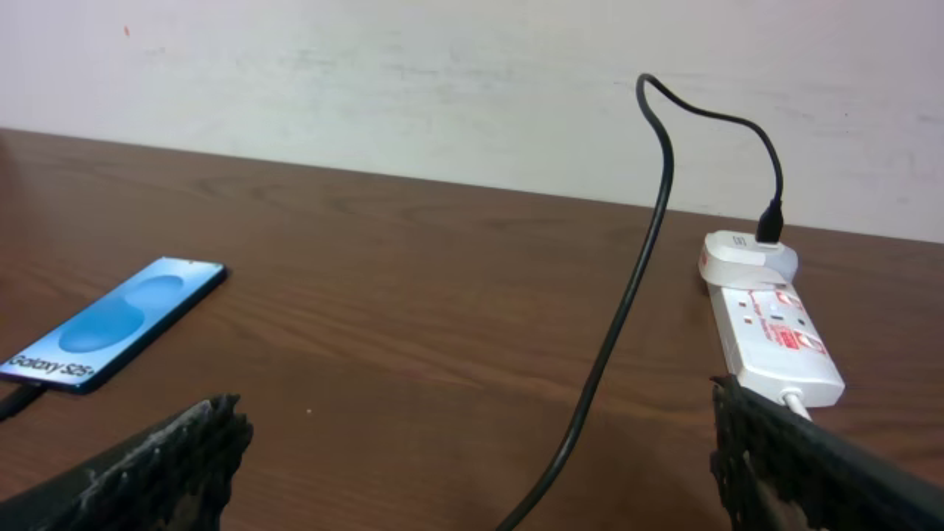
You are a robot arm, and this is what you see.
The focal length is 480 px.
Lateral offset, tool tip to the strip at 769,319? Roughly is fine.
=> The off-center distance of the strip at 769,319 from the gripper centerline is 9 inches to the right.
Ignoring left-right and up-down, how far ahead of the fingers along the tool axis is the strip at 769,319? Roughly is fine.
=> Looking down the gripper's axis, the fingertips are behind the strip at 769,319 by 9 inches.
